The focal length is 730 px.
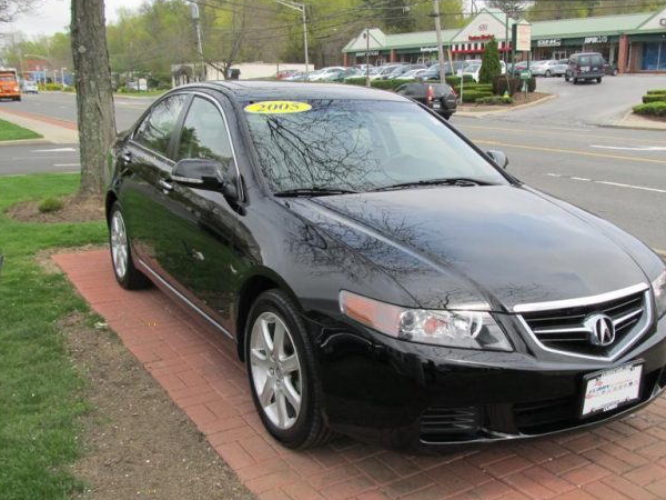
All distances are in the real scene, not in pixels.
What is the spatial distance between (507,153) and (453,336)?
48.7 ft

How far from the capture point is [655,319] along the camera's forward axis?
10.5ft

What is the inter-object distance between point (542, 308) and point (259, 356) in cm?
141

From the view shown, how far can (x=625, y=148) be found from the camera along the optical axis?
1840cm

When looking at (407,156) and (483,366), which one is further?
(407,156)

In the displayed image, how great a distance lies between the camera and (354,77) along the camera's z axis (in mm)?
58455

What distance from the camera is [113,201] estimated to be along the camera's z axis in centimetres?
615

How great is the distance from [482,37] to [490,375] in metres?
67.1

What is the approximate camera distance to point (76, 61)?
906cm

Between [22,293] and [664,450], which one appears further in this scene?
[22,293]

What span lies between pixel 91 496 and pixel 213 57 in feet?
248

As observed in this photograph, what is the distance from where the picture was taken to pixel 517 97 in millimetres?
38874

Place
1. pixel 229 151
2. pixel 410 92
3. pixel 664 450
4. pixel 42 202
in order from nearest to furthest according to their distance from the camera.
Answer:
pixel 664 450, pixel 229 151, pixel 42 202, pixel 410 92

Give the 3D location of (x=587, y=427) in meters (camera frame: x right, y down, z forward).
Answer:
(1.06, 0.74, 2.99)

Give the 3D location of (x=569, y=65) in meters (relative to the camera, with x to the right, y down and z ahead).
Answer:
(16.16, -12.60, 49.59)

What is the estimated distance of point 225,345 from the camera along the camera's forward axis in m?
4.03

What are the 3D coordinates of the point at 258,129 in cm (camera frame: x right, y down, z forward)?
(-42, -67, 414)

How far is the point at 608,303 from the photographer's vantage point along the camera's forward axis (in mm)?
3033

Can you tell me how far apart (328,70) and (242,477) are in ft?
203

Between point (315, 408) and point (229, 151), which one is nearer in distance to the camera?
point (315, 408)

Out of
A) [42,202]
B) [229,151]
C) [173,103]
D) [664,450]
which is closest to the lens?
[664,450]

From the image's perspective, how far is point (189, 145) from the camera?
15.5ft

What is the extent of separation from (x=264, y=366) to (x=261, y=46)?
8074 cm
